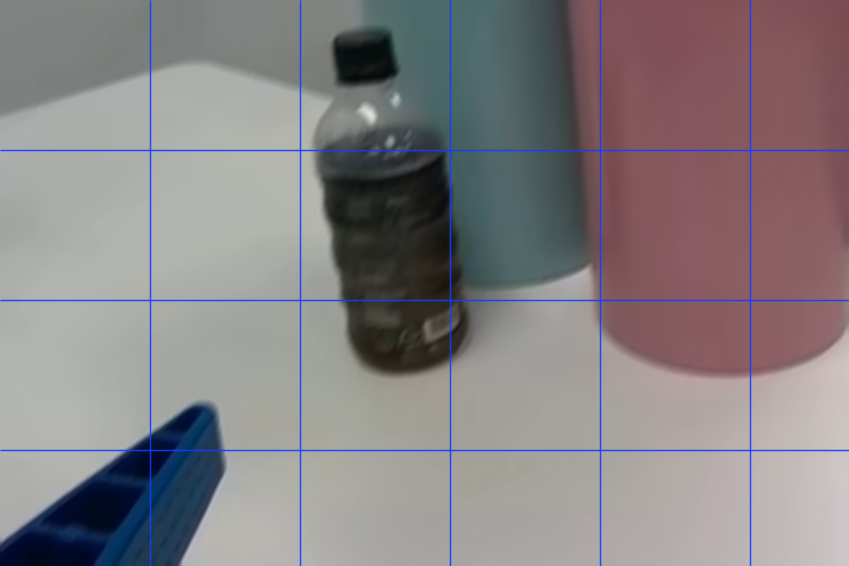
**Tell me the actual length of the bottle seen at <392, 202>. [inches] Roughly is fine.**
7

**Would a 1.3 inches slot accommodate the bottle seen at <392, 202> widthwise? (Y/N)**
N

